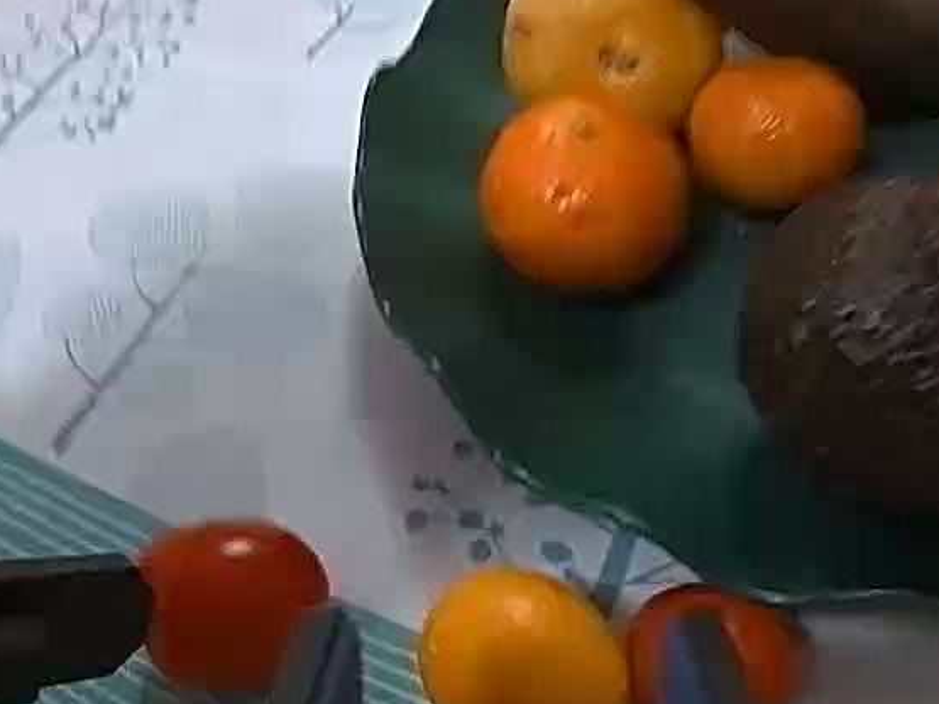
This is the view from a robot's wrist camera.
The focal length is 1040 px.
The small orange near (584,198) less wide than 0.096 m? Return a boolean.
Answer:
True
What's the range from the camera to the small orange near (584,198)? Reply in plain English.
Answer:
The small orange near (584,198) sits 0.210 m from the camera.
